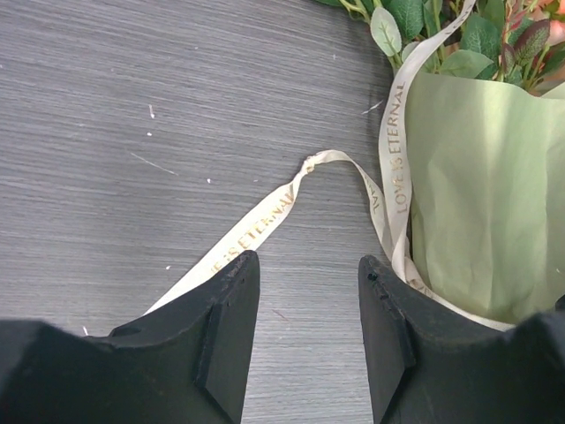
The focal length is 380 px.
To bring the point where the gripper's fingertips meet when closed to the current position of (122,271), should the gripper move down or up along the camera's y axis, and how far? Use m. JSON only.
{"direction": "down", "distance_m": 0.025}

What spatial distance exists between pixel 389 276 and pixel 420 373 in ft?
0.164

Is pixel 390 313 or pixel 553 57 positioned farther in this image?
pixel 553 57

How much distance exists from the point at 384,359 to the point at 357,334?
24.9 cm

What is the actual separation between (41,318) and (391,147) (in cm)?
28.4

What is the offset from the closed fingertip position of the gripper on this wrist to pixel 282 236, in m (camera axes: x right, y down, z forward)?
(-0.009, 0.001, 0.165)

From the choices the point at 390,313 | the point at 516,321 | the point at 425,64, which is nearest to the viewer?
the point at 390,313

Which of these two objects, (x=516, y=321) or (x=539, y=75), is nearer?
(x=516, y=321)

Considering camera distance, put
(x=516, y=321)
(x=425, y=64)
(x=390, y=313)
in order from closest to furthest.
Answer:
(x=390, y=313)
(x=516, y=321)
(x=425, y=64)

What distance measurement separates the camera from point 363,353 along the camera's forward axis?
0.322m

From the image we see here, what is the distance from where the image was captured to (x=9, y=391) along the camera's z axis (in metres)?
0.033

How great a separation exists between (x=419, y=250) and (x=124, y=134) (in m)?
0.241

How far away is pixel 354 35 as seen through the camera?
0.339m

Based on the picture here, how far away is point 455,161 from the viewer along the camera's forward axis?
264 mm

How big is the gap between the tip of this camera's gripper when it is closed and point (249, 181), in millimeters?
171

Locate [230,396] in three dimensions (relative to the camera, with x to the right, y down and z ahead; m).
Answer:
(-0.013, 0.047, 0.097)

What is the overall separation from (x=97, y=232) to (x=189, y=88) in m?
0.128

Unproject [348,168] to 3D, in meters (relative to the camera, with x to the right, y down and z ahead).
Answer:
(0.058, -0.038, 0.330)

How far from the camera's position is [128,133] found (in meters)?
0.293

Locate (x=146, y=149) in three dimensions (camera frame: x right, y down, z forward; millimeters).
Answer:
(-102, -47, 295)

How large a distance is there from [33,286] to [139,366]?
0.273m

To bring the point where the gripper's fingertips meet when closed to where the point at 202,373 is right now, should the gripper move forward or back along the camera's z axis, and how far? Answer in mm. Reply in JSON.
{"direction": "back", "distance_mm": 76}

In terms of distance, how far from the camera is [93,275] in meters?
0.282

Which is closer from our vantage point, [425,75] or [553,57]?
[425,75]

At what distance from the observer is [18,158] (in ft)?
0.908

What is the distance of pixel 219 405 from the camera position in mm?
86

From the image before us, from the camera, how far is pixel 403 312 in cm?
8.1
